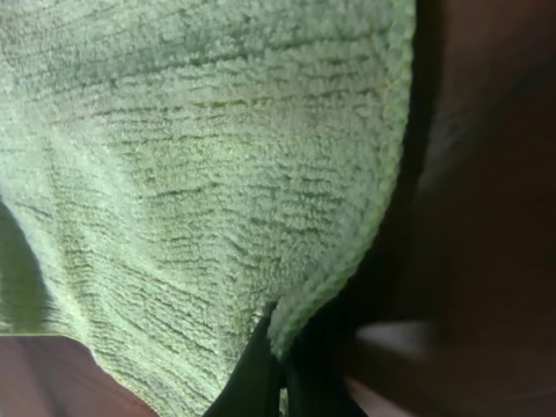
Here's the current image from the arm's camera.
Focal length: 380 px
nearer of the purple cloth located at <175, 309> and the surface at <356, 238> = not in view
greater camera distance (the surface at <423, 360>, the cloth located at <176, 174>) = cloth located at <176, 174>
